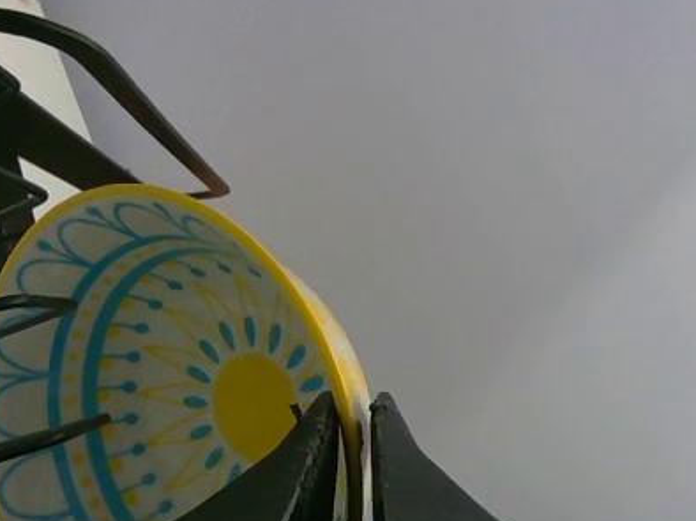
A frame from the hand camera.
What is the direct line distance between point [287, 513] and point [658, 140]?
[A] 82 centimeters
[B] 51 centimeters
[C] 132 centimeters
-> A
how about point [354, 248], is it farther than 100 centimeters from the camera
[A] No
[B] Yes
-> A
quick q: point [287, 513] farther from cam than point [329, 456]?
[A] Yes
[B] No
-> B
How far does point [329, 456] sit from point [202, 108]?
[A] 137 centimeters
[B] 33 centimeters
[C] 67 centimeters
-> C
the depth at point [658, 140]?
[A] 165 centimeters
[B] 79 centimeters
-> B
